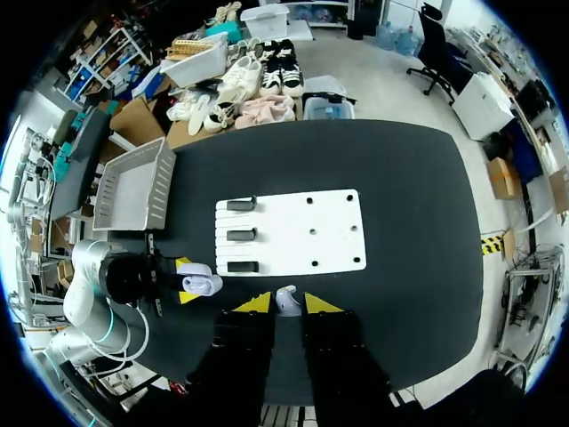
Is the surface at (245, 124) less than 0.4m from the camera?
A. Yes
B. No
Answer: B
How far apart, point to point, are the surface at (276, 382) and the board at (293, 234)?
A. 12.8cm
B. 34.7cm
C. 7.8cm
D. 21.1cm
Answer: B
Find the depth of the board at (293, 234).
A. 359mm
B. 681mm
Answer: A
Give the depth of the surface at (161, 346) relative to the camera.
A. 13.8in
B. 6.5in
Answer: A
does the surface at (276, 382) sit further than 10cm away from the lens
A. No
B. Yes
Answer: B
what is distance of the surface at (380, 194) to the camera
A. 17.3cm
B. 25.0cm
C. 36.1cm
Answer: C
